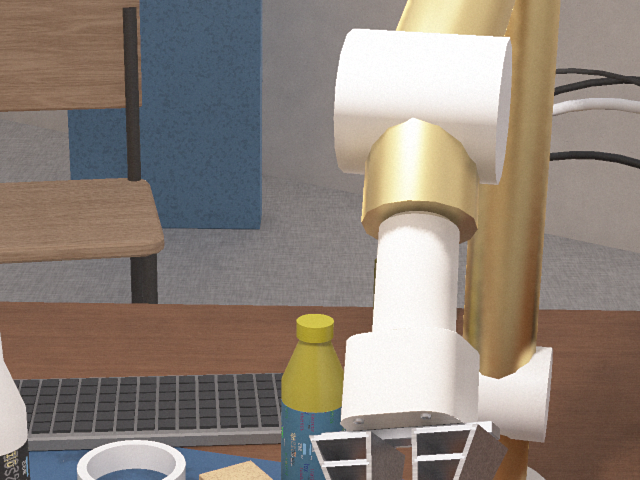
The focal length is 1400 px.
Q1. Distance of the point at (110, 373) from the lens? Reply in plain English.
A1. The camera sees the point at (110, 373) at a depth of 142 cm.

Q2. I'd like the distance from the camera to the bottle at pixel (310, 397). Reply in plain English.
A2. From the lens, the bottle at pixel (310, 397) is about 111 cm away.

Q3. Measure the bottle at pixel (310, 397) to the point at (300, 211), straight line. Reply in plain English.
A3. The 3D distance between the bottle at pixel (310, 397) and the point at (300, 211) comes to 311 cm.

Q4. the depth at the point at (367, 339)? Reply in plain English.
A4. Along the camera's viewing axis, the point at (367, 339) is 66 cm out.

